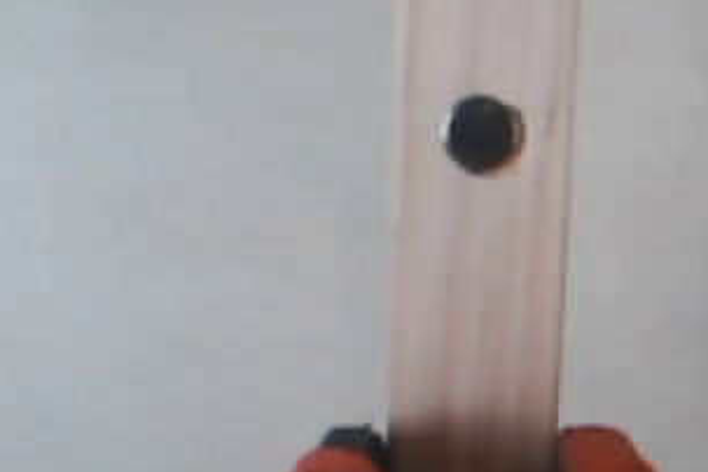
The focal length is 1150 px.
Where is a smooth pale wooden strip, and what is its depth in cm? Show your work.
Pixel: (487, 26)
Edges: (392, 382), (558, 388)
Span in the image = √((558 − 392)² + (388 − 382)²) = 166 px
Real span ≈ 1.5 cm
Distance = focal length × real span ÷ span in the image = 1150 × 1.5 ÷ 166 = 10.4 cm
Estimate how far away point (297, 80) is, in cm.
17.7
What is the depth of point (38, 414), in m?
0.187
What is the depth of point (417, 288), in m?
0.102
